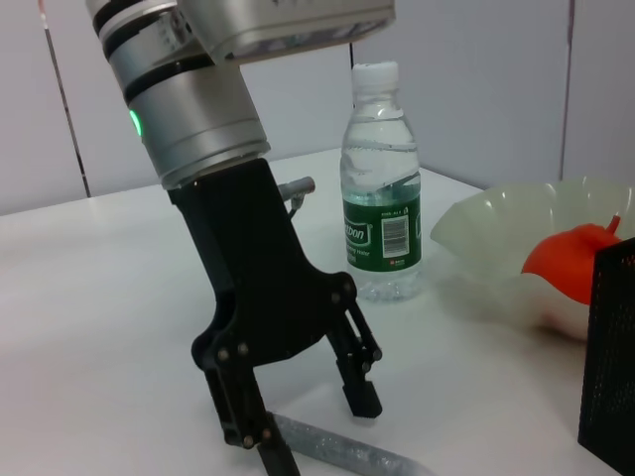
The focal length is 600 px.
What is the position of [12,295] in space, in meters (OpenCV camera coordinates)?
(-0.276, 0.049, 0.537)

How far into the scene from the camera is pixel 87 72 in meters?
0.753

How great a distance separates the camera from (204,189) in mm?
256

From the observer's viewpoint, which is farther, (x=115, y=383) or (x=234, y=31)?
(x=115, y=383)

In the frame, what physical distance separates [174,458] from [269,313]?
0.121m

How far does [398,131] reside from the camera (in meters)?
0.425

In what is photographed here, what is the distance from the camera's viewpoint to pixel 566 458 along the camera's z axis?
1.004ft

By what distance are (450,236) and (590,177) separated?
191 millimetres

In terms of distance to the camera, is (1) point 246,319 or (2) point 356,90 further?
(2) point 356,90

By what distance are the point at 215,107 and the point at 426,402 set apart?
21.0cm

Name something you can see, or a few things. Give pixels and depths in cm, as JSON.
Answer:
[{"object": "knife", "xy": [342, 455], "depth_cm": 30.7}, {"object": "bottle", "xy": [382, 219], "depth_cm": 43.6}, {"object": "fruit plate", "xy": [496, 223], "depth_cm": 50.4}, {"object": "orange", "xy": [571, 262], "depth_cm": 38.8}]

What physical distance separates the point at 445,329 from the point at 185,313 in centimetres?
20.4

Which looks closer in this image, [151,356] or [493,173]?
[151,356]

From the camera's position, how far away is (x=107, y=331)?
46.3 cm

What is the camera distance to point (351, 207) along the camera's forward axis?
1.458 ft

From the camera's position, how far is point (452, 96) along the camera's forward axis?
71.4 centimetres

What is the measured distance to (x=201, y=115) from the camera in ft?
0.835

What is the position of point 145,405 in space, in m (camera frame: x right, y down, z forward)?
(-0.111, 0.103, 0.375)
